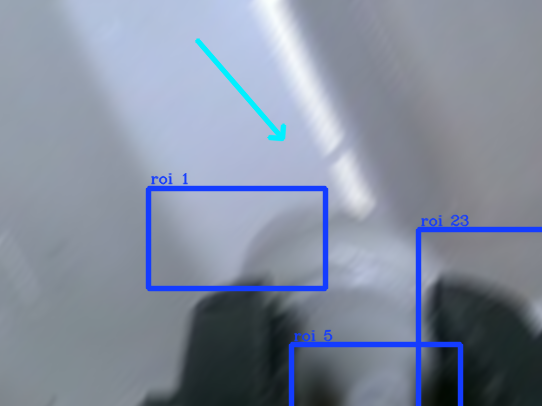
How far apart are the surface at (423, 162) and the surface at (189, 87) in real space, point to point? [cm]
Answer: 7.7 cm
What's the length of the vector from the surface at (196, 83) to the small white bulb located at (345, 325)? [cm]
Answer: 18.3 cm
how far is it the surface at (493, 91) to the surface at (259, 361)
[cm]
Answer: 19.9 cm
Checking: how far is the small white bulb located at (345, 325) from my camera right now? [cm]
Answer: 9.6 cm
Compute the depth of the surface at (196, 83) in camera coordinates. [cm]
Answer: 26.9 cm
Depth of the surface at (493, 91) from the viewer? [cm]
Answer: 26.6 cm
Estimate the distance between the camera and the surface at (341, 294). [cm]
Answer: 10.5 cm
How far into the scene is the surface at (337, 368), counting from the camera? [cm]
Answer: 9.2 cm
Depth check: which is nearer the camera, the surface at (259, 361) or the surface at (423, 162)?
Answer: The surface at (259, 361)
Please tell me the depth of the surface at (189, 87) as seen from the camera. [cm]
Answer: 26.9 cm
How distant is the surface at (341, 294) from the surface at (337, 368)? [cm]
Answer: 1.4 cm
